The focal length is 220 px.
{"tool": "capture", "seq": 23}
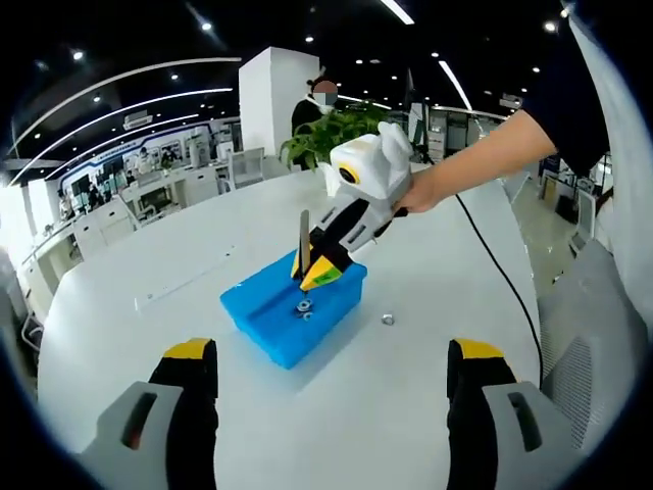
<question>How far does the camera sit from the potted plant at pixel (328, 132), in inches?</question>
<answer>23.1</answer>
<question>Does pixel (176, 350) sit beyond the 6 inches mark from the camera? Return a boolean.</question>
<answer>false</answer>
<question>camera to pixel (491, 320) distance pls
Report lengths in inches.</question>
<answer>9.3</answer>
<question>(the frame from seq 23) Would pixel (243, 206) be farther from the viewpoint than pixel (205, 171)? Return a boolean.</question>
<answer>false</answer>
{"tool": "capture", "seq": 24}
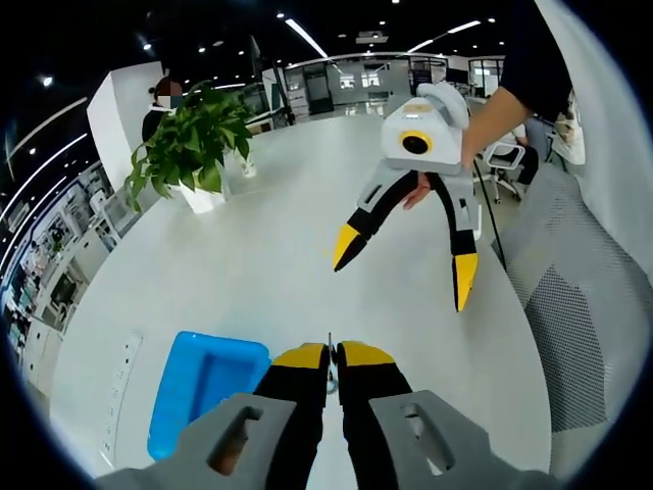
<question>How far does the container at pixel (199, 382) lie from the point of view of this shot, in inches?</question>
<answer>7.2</answer>
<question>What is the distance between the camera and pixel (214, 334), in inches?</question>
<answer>9.4</answer>
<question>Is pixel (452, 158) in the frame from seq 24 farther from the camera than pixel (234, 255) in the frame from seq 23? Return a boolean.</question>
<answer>false</answer>
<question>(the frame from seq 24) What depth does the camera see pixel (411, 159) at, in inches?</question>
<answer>6.9</answer>
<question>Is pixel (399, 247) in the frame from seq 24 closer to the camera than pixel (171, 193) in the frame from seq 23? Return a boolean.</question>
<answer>true</answer>
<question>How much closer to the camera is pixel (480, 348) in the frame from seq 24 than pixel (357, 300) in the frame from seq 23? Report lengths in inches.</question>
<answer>5.0</answer>
